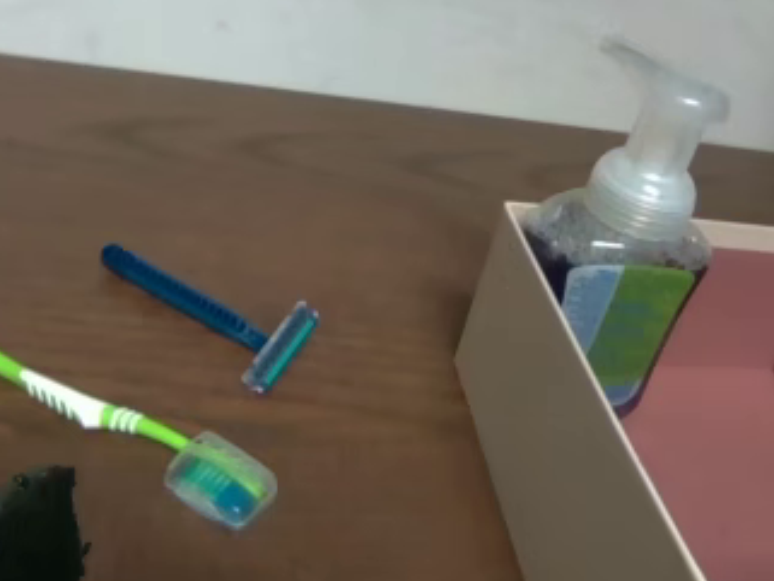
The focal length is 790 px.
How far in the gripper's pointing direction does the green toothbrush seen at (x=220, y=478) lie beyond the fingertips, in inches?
about 5.7 inches

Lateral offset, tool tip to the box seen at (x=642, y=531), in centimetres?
6.0 centimetres right

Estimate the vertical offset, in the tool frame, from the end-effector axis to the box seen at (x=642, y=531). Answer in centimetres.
10.8 centimetres down

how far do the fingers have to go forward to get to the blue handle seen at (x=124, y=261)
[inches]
about 10.3 inches

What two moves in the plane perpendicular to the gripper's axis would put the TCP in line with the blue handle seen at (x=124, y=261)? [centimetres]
15.3 centimetres left, 11.1 centimetres down

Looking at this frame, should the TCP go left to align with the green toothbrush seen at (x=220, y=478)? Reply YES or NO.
YES

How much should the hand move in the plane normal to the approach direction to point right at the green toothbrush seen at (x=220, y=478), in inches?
3.1 inches left, 5.4 inches down

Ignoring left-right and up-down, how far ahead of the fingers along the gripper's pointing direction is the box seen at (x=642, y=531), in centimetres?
about 9.4 centimetres

